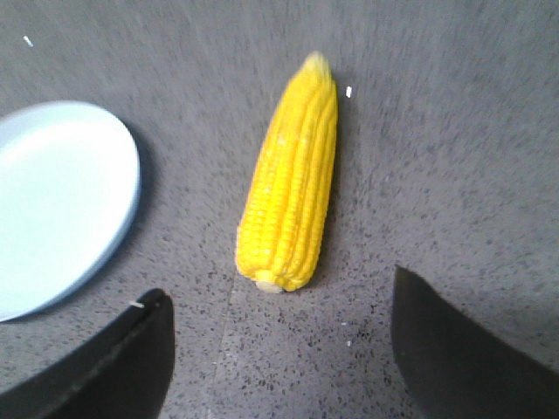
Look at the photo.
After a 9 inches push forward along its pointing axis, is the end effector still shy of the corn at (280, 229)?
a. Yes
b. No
b. No
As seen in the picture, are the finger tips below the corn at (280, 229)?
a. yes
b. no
a. yes
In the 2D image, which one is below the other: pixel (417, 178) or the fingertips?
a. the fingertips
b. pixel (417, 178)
a. the fingertips
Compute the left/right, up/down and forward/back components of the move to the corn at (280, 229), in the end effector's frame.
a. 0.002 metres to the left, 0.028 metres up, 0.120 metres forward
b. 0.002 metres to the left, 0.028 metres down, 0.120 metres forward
b. 0.002 metres to the left, 0.028 metres down, 0.120 metres forward
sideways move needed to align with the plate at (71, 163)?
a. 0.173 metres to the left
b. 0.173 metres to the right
a. 0.173 metres to the left
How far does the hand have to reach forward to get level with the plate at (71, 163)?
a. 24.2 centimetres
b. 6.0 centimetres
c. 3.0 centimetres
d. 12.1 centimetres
a. 24.2 centimetres
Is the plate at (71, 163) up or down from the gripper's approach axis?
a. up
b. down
b. down
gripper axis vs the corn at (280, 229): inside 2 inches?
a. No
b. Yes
b. Yes
